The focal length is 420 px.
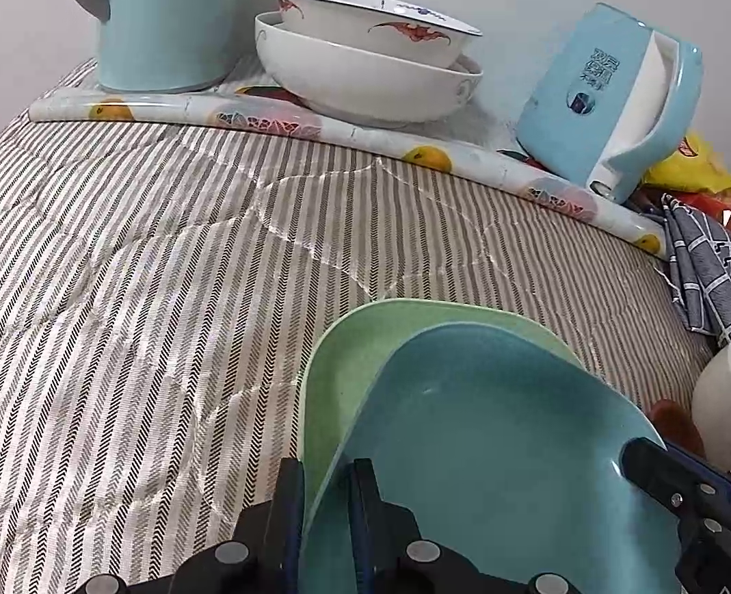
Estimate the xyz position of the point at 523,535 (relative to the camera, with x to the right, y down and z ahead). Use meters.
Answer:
(0.062, 0.086, 0.131)

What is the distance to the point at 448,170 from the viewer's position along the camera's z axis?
12.34 inches

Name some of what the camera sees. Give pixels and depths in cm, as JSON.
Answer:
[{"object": "green plate", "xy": [365, 355], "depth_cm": 16.6}]

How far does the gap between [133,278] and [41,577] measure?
0.485 ft

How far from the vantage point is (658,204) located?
38.8cm

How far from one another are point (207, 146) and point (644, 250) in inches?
16.47

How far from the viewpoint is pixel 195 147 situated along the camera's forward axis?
0.27 m

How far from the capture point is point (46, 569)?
3.84 inches

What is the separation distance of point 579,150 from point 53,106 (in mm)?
462

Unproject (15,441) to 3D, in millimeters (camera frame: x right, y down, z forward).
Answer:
(-146, 54, 122)

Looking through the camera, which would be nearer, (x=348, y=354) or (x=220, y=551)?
(x=220, y=551)

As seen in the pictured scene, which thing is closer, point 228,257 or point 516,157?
point 228,257

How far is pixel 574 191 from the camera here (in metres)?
0.33

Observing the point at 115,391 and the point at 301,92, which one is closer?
the point at 115,391

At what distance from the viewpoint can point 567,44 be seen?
1.104 feet

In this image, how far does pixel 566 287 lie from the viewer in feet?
0.92

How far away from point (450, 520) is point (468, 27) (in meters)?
0.39

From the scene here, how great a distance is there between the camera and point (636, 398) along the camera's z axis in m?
0.24
